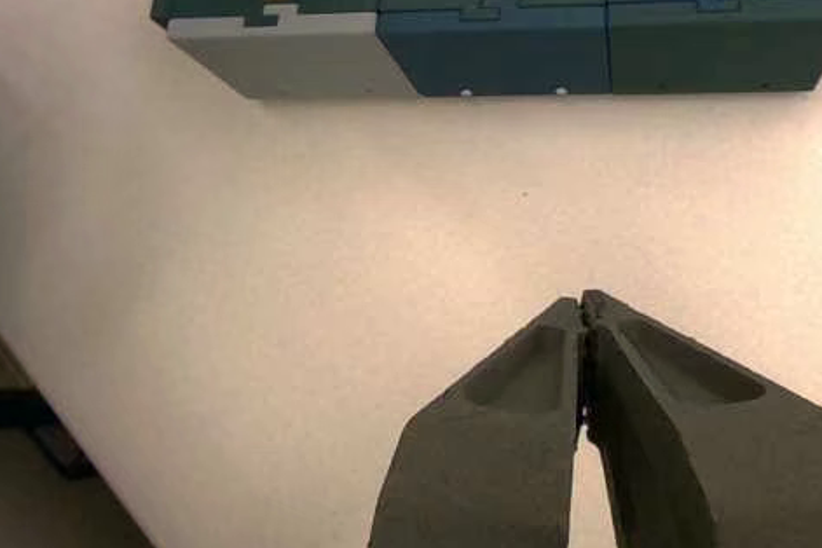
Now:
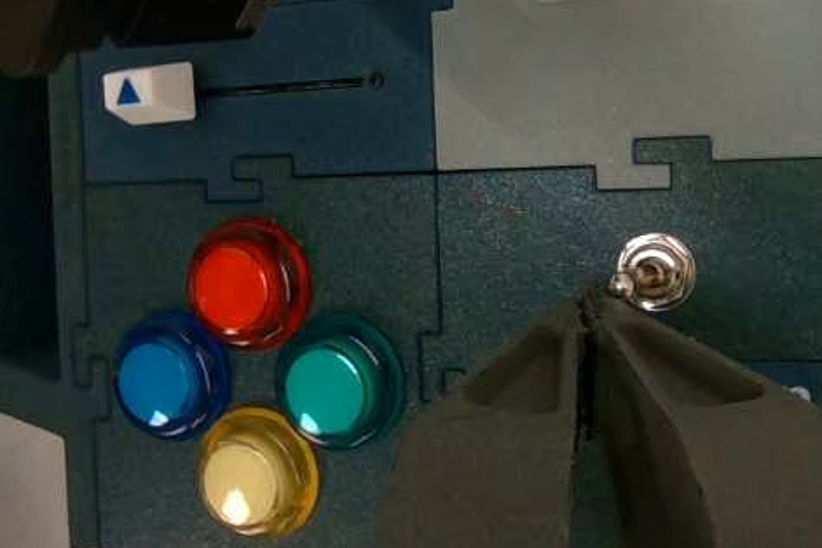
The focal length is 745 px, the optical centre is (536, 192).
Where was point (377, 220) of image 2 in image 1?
out of view
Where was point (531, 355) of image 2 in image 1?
on the gripper
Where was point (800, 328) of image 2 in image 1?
out of view
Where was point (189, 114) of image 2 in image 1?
out of view
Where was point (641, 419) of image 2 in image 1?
on the gripper
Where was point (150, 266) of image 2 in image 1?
out of view
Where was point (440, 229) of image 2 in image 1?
out of view
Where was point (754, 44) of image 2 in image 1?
out of view
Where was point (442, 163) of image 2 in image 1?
out of view
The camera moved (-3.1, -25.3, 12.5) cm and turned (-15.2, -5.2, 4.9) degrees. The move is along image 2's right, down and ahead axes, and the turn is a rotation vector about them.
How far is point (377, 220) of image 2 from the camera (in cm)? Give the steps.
Same point in image 1: out of view, so can't triangulate
Depth ≈ 17.7 cm
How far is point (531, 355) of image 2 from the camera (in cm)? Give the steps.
Same point in image 1: it moves with the camera, so can't triangulate
Depth ≈ 9.1 cm
